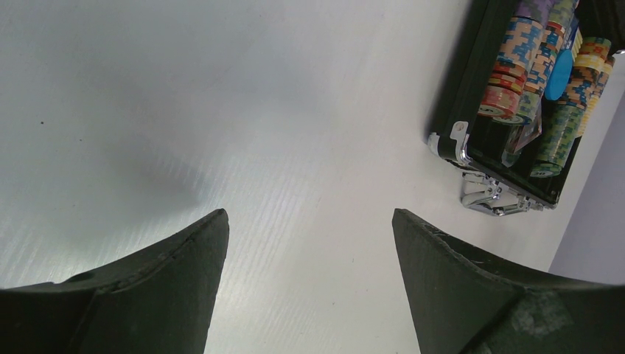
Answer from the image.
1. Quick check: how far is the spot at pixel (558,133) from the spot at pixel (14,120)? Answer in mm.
Roughly 456 millimeters.
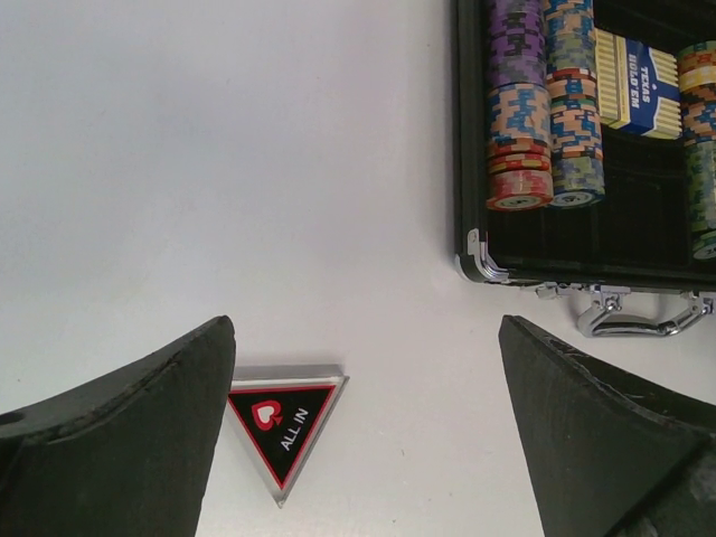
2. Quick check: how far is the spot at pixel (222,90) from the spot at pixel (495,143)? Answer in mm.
Roughly 153 millimeters.
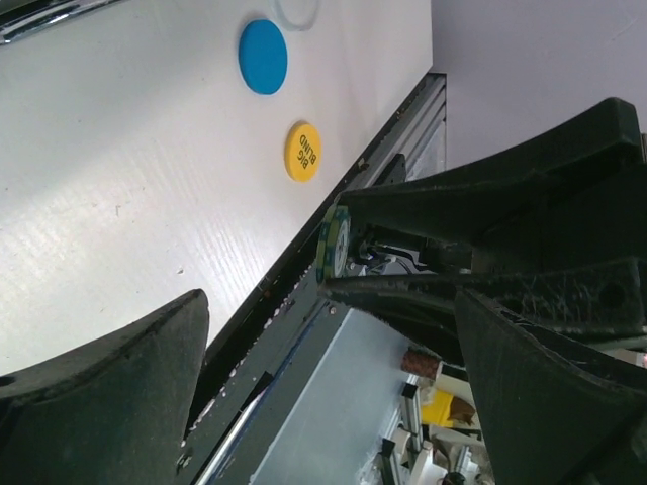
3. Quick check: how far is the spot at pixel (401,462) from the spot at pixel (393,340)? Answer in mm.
Roughly 315 millimeters.
